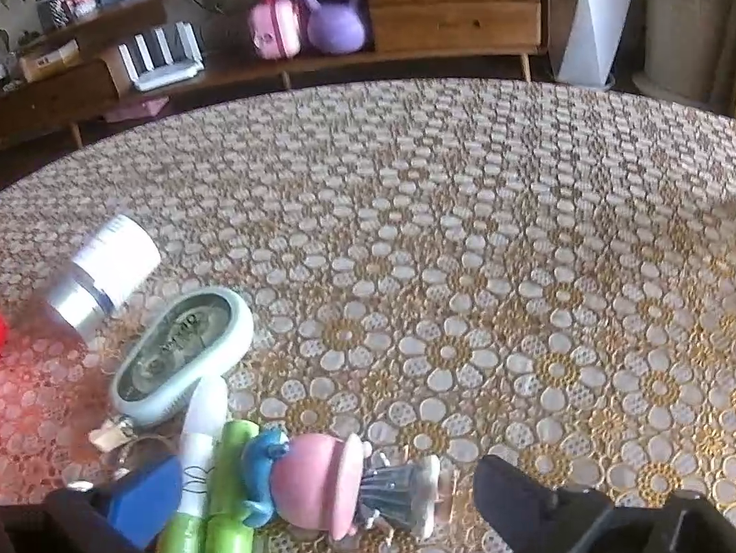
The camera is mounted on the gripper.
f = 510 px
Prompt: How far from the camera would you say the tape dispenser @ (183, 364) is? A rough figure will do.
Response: 22 centimeters

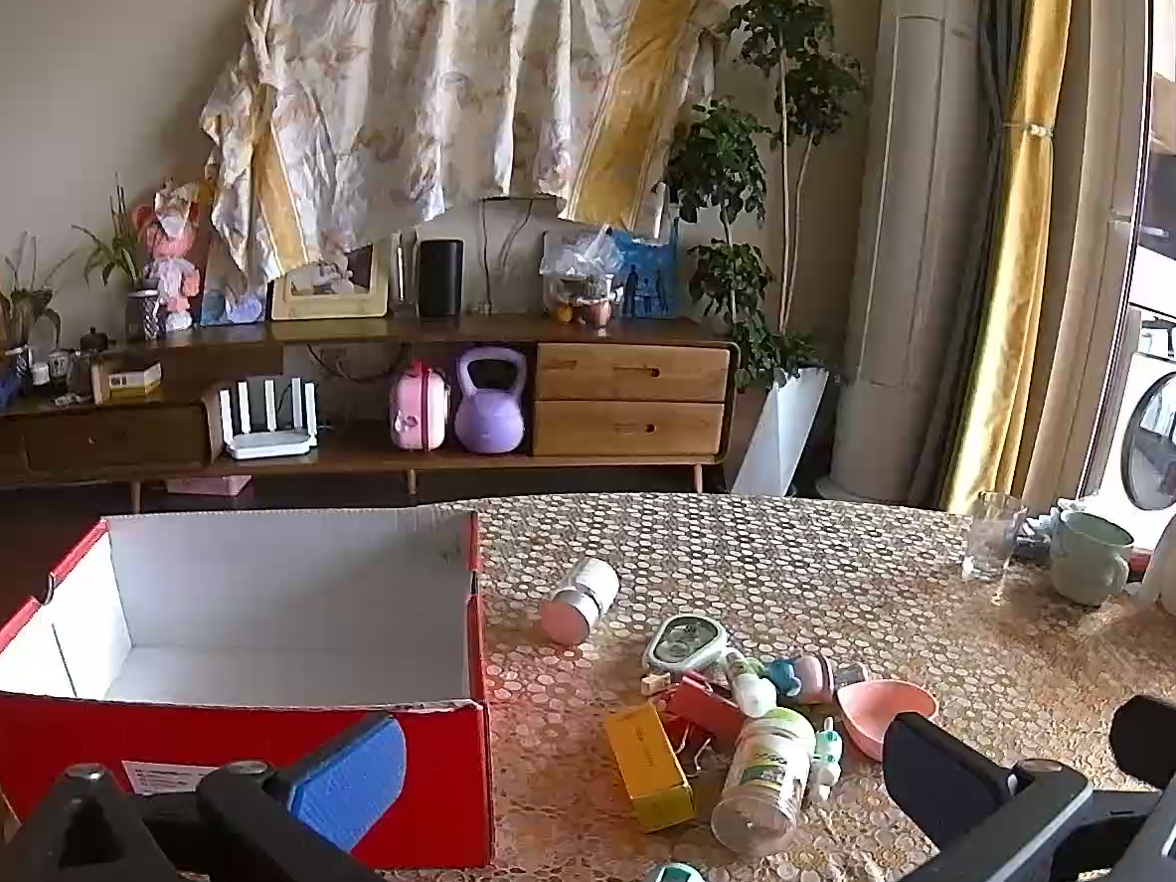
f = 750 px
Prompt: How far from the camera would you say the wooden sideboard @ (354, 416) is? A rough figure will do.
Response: 198 centimeters

